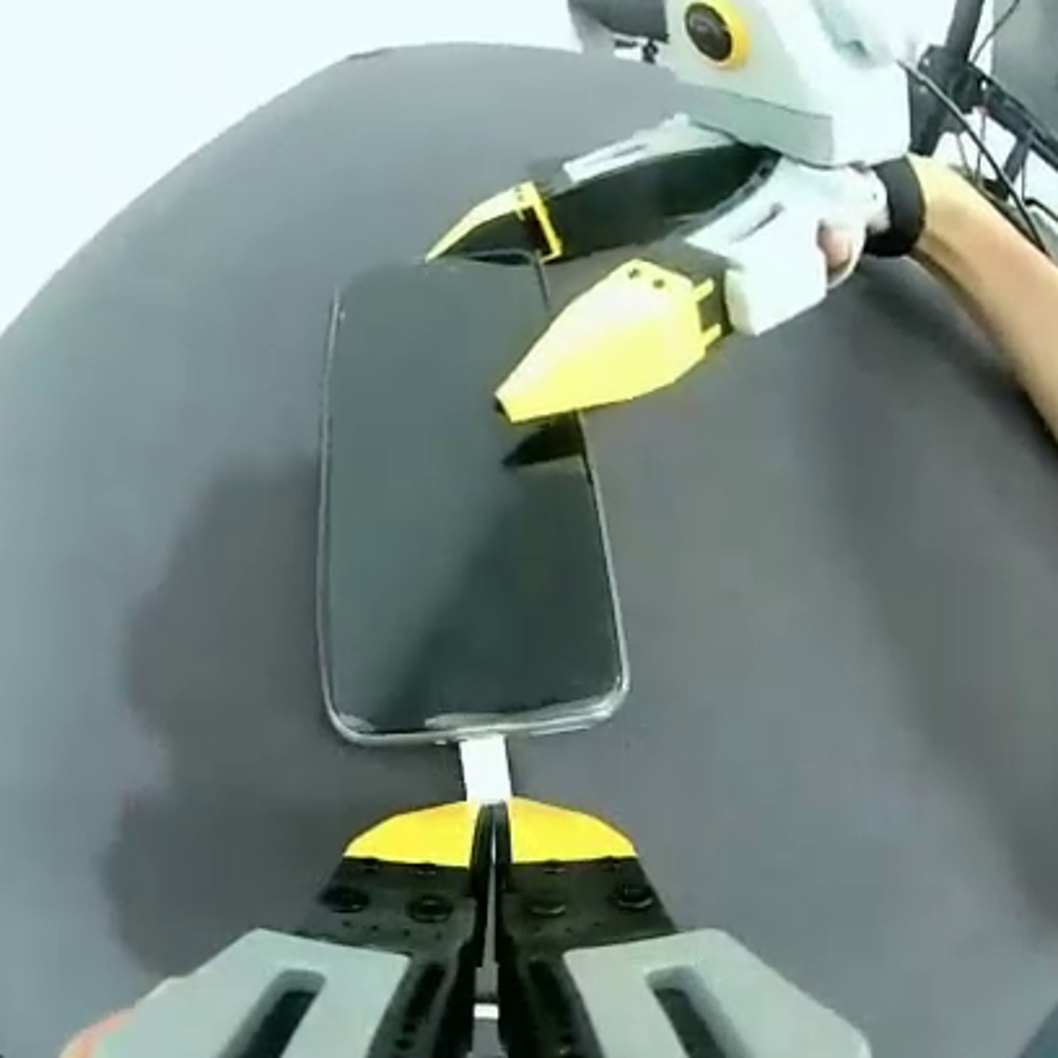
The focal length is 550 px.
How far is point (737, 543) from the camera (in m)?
0.15
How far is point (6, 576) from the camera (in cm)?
16.5
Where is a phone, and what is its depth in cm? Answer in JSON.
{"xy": [470, 623], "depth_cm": 13.3}
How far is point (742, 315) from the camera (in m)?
0.12
